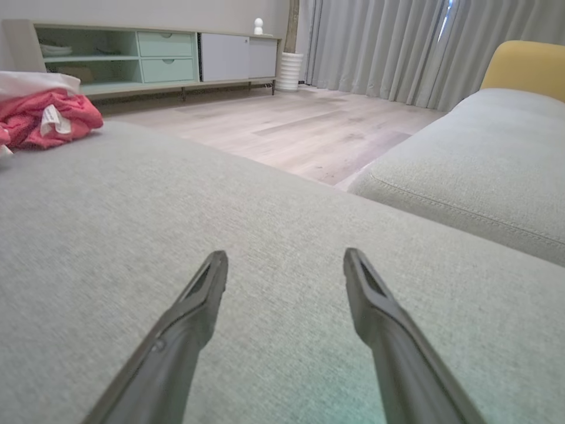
**How far is point [399, 123] from where the picture was taken? Answer in mm. Digits only.**
2377

**What's nearer the camera in this picture, point [63, 235] or point [169, 278]?**
point [169, 278]

**Where along the depth axis is point [258, 191], counting from the camera? Answer in mm. Digits only.**
268

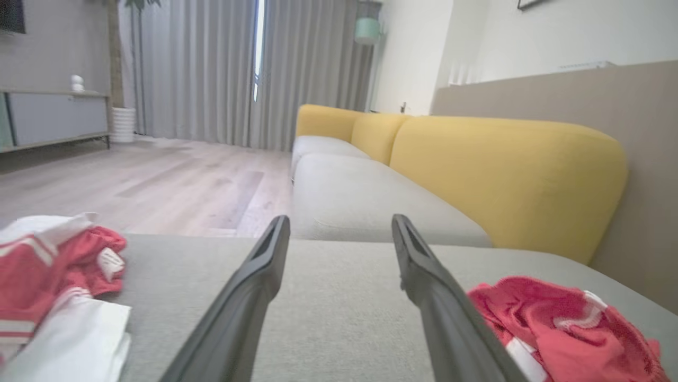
**How far is point [421, 61] from where the picture was taken? Answer in mm. Digits only.**
2066

**What's nearer the camera in this picture, point [431, 194] or point [295, 50]?**
point [431, 194]

**Where along the depth axis is point [319, 263], counting from the camera? Answer in mm. Digits only.**
387

